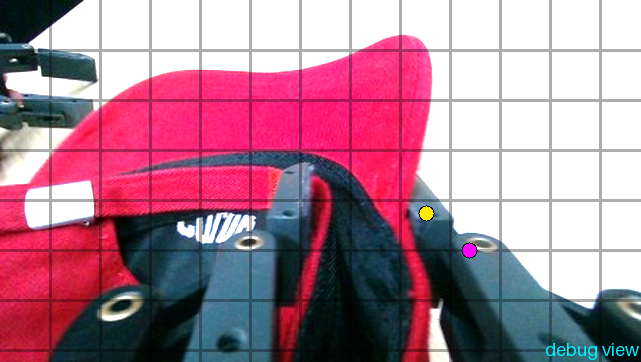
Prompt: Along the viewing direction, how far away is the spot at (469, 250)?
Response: 6.7 centimeters.

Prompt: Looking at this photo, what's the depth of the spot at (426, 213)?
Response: 7.5 centimeters.

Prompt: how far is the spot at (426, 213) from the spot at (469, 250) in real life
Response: 1.2 centimeters.

